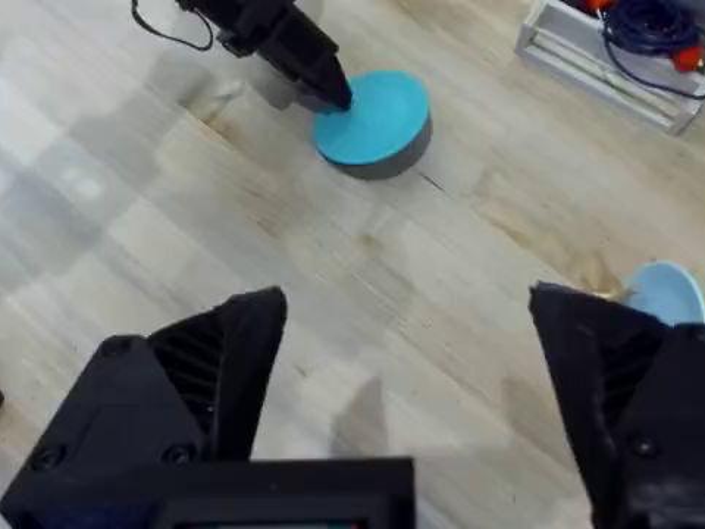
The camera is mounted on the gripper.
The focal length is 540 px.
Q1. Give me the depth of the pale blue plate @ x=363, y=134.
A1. 0.498 m.

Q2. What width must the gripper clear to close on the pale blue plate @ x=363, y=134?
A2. 0.112 m.

